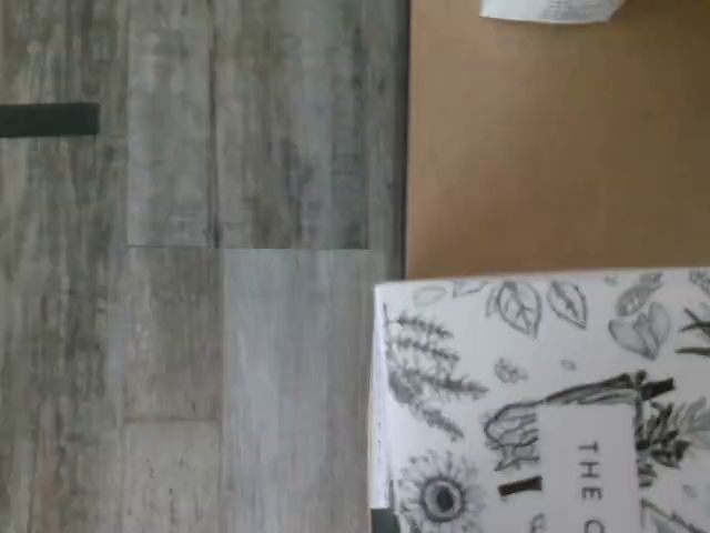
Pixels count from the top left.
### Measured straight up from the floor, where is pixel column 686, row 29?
8 cm.

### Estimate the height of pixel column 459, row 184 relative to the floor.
7 cm.

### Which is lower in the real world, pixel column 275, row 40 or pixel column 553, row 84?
Pixel column 275, row 40.

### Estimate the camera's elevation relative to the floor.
38 cm.

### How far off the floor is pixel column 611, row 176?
8 cm.

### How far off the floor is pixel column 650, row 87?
8 cm.

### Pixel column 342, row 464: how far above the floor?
0 cm.

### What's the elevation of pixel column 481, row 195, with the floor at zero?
7 cm.

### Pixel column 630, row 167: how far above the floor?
8 cm.

